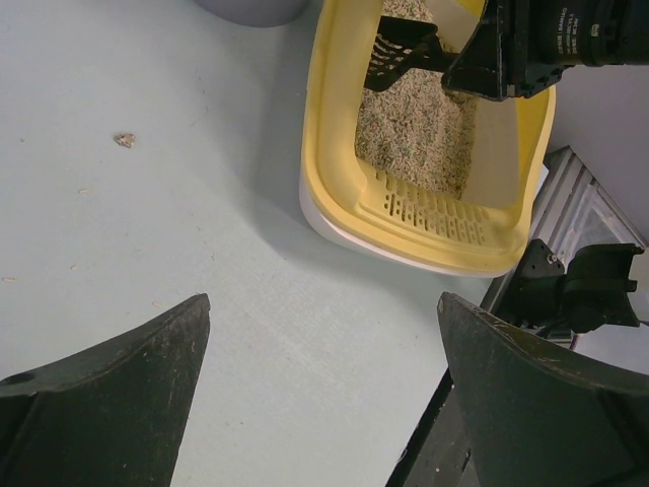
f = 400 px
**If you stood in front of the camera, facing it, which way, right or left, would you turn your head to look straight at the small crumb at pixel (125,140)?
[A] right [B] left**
[A]

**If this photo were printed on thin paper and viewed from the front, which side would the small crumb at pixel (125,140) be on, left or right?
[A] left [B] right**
[A]

